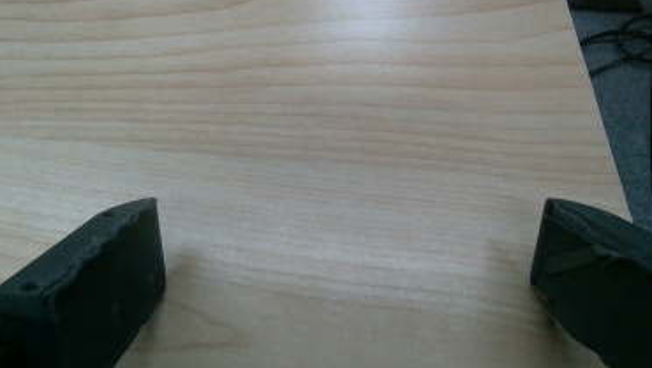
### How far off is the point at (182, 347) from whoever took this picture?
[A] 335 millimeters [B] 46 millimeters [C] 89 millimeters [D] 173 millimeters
C

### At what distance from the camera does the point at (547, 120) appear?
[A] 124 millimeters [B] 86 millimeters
A

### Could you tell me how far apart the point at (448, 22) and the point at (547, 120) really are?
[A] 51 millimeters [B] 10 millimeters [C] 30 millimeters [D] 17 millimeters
A

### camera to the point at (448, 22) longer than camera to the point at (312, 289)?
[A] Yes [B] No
A

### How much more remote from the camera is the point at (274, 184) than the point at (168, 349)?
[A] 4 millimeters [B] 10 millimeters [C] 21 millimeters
C

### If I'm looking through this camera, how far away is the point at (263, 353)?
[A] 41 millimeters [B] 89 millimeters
B

